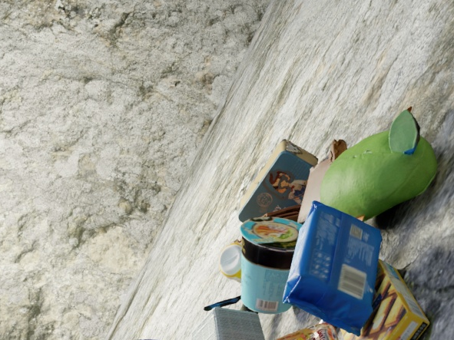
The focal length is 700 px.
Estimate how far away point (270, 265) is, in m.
0.991
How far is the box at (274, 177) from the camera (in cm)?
130.4
